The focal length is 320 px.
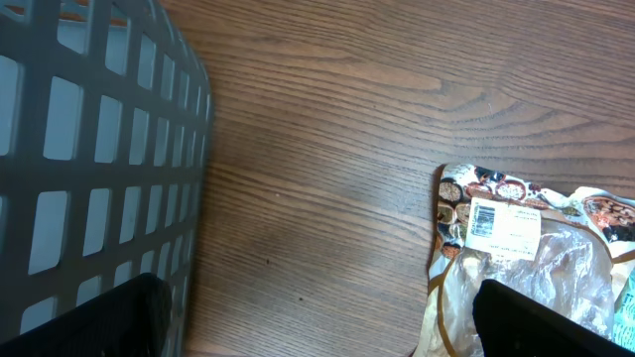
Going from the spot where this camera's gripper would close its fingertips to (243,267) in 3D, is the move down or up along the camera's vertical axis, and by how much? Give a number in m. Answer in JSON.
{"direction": "down", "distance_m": 0.047}

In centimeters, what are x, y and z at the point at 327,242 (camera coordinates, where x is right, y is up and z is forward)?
(0.8, -5.7, 29.1)

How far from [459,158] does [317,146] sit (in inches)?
4.99

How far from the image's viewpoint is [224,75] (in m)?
0.299

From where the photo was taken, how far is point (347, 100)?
291 millimetres

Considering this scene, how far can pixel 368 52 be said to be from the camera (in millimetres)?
291

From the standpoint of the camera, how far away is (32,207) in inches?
3.92

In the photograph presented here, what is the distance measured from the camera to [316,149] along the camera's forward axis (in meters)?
0.293

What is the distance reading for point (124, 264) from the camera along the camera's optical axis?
15.8cm

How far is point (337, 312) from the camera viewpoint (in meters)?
0.291

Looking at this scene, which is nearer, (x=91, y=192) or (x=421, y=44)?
(x=91, y=192)

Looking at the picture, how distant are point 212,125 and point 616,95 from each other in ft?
1.181

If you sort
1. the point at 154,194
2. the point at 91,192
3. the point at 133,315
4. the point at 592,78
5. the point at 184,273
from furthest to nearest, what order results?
the point at 592,78
the point at 184,273
the point at 154,194
the point at 91,192
the point at 133,315

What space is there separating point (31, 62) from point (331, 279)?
0.252 m

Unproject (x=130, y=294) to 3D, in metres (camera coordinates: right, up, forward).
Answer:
(-0.047, -0.029, 0.080)

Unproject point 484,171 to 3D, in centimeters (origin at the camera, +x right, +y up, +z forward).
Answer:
(13.6, 0.7, 26.3)

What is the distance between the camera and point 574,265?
0.784 ft

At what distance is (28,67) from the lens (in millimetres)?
93

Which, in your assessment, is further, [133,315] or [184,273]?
[184,273]

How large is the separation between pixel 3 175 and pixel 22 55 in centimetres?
3.4

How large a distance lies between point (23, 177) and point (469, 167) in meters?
0.276

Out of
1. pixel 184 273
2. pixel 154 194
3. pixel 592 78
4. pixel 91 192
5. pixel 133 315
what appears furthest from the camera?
pixel 592 78

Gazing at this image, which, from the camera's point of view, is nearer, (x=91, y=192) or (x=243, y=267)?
(x=91, y=192)

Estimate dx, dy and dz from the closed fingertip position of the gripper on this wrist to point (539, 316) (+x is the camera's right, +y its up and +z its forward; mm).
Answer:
(49, 4, -25)

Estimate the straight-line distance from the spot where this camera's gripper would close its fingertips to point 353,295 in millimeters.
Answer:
209

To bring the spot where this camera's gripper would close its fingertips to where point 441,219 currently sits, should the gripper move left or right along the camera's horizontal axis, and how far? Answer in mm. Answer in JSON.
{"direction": "right", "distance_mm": 104}

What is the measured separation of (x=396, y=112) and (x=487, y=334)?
0.743ft
